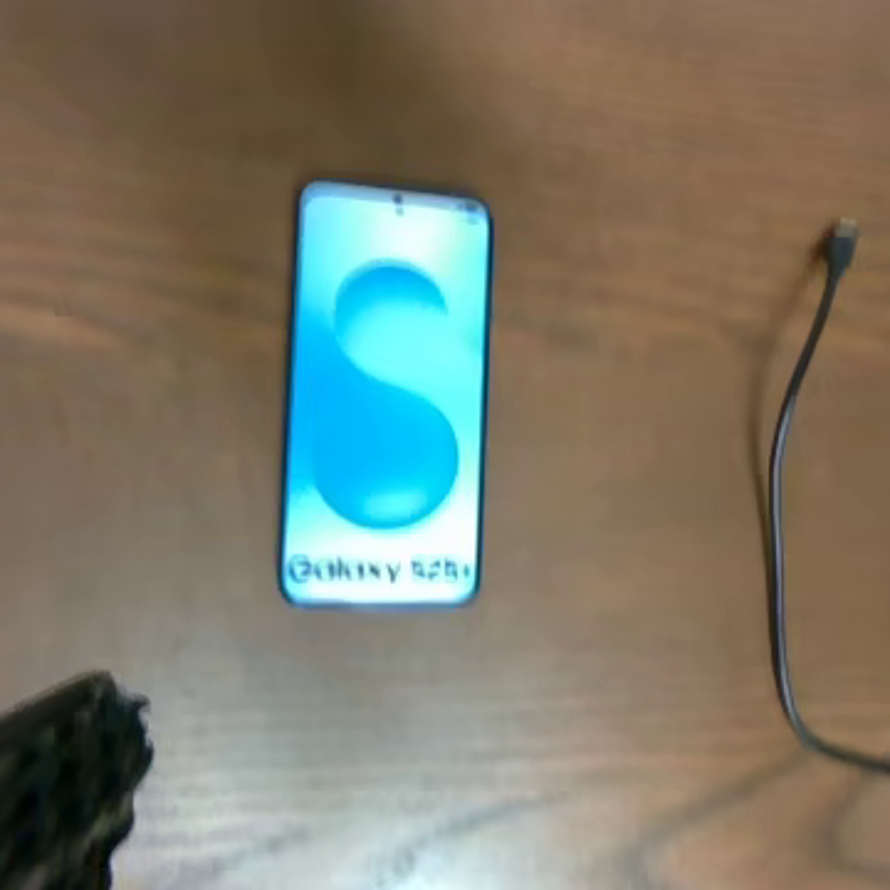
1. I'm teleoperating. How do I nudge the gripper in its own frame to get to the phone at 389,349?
left by 55 millimetres, down by 29 millimetres, forward by 219 millimetres
